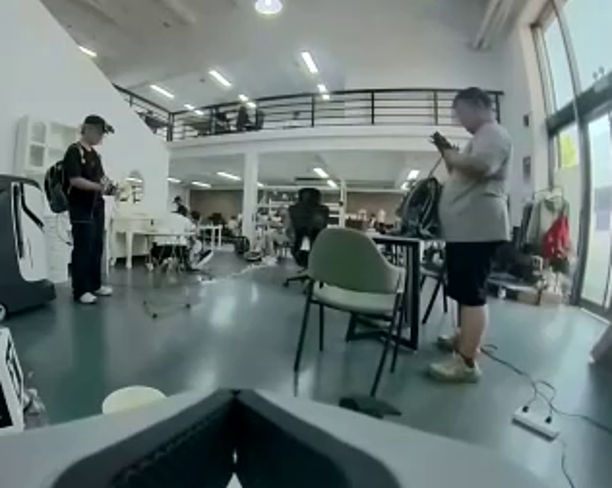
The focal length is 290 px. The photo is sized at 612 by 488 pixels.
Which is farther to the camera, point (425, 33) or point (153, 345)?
point (425, 33)

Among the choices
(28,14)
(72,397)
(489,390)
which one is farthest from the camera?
(28,14)

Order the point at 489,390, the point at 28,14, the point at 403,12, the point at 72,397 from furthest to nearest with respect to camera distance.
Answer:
the point at 403,12, the point at 28,14, the point at 489,390, the point at 72,397

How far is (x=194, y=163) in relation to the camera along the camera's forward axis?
6206mm

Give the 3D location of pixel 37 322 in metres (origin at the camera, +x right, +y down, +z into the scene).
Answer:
(-1.903, 0.588, 1.512)

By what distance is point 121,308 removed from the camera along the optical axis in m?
2.130

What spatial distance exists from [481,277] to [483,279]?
1.7 cm

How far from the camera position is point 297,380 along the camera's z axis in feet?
4.848

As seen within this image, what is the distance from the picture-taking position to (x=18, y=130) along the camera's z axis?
2122 millimetres

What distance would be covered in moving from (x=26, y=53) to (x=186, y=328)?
141.42 inches

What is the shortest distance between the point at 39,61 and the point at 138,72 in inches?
189.66

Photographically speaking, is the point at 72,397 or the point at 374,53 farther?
the point at 374,53

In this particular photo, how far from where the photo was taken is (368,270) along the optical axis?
4.255ft

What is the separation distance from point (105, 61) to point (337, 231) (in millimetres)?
8920

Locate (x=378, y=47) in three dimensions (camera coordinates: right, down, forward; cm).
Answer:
(169.2, -412.7, 562.3)

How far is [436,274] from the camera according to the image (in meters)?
2.572

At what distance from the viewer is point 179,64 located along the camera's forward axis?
6124 mm

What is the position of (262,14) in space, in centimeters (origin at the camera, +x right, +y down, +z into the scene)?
(-78.3, -539.4, 578.1)

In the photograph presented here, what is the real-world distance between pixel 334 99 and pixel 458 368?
5.916m

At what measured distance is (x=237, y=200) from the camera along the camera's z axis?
258.29 inches

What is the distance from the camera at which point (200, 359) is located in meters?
1.553

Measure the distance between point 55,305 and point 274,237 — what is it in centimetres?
412.6
